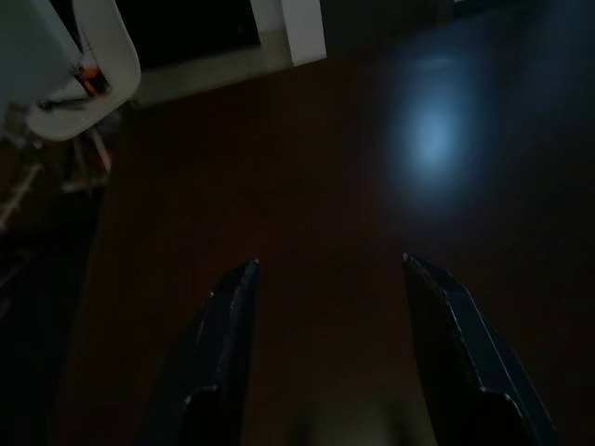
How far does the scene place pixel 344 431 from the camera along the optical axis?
208 mm

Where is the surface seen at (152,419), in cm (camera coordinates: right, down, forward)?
(-2.4, 3.2, 6.1)

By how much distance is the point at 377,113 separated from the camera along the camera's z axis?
408 mm

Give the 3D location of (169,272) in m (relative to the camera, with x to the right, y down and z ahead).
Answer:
(-0.106, 0.041, 0.306)

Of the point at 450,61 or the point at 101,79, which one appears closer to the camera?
the point at 450,61

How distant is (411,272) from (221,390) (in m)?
0.06

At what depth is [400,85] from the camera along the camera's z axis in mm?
440

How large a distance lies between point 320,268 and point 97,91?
1.19 m

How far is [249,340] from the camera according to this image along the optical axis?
9.3cm

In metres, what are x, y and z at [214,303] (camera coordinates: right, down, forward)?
(-0.019, 0.018, 0.084)

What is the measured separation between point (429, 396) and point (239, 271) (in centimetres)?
5.5

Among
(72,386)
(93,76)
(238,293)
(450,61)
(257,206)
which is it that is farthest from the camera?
(93,76)

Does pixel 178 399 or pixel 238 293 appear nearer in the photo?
pixel 178 399

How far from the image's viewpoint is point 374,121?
400 mm

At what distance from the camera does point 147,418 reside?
0.06 meters

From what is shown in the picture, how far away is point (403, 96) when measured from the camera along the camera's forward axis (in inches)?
16.65

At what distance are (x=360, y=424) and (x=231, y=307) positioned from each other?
16.4 cm

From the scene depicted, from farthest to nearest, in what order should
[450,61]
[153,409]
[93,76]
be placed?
[93,76]
[450,61]
[153,409]

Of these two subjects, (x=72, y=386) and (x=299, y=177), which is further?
(x=299, y=177)

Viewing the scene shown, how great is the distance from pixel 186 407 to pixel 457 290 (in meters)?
0.06

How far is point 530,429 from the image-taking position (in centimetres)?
6.1

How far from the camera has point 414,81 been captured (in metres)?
0.44

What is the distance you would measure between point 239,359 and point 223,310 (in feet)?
0.04
